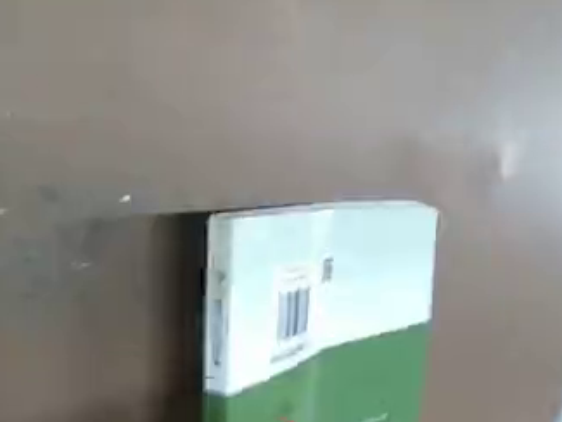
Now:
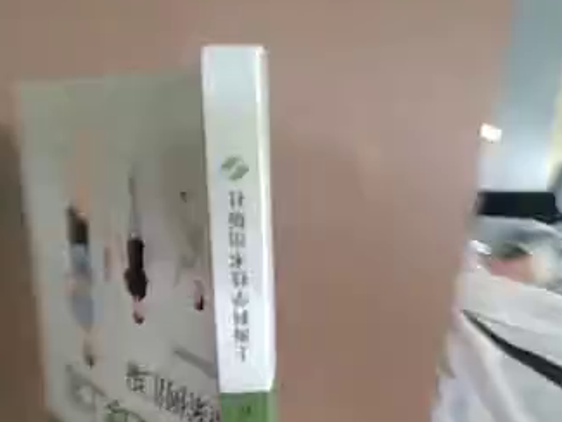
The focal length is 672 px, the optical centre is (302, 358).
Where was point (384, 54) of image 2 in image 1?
[540, 8]
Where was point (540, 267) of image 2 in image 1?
out of view
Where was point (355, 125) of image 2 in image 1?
[502, 114]
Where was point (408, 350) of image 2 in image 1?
[535, 403]
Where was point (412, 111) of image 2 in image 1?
out of view
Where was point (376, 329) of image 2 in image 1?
[506, 386]
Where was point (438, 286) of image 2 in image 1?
out of view
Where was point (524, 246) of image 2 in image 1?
out of view
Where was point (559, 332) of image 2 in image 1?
out of view
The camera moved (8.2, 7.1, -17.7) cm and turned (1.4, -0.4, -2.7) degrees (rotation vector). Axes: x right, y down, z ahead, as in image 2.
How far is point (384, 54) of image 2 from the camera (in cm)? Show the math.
Match in image 1: (540, 8)
Lens distortion: small
With the camera's turn undone = (540, 8) rotated by (-1.4, 0.4, 2.7) degrees = (558, 39)
Disparity in x = 558 - 384 = 174 px
Pixels from centre = 558 - 302 = 256 px
Depth = (focal length · move right - pixels from centre · move ahead) / disparity = (672 · 8.2 - 256 · (-17.7)) / 174 = (5510.4 - (-4531.2)) / 174 = 10041.6 / 174 = 57.7 cm
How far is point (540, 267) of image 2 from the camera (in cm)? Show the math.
Match in image 1: out of view, so can't triangulate
Estimated depth ≈ 112.6 cm
